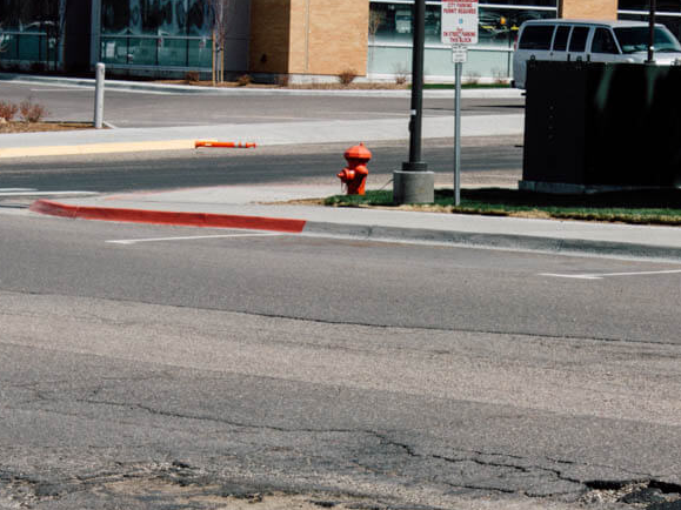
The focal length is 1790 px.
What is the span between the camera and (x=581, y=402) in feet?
32.0

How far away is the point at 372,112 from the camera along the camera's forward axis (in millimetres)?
46131

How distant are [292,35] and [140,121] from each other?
16.0m

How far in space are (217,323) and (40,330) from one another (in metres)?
1.28

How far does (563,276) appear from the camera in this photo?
647 inches

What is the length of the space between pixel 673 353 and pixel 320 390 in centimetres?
275

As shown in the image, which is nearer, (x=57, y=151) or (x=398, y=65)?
(x=57, y=151)

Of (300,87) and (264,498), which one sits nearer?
(264,498)

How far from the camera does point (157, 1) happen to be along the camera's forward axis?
59500 millimetres

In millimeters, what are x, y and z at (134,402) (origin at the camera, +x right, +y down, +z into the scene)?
(-1107, 796, 9702)

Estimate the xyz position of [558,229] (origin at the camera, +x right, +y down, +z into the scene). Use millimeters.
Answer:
(2461, -288, 20228)

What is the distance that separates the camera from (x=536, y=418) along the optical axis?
9.27 m

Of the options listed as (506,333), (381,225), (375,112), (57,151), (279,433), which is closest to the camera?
(279,433)

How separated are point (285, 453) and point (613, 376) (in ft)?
9.53

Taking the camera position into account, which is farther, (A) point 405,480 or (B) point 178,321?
(B) point 178,321

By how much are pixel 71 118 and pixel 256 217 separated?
21.6 m

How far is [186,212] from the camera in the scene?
860 inches

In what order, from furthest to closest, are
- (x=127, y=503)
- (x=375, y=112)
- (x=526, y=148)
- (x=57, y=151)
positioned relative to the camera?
(x=375, y=112) → (x=57, y=151) → (x=526, y=148) → (x=127, y=503)

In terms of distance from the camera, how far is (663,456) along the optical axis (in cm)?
831

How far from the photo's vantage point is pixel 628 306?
46.3 feet

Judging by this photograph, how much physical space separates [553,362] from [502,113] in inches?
1358

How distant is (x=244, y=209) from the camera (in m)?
22.4

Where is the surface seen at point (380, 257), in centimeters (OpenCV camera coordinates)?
(40, 3, 1800)
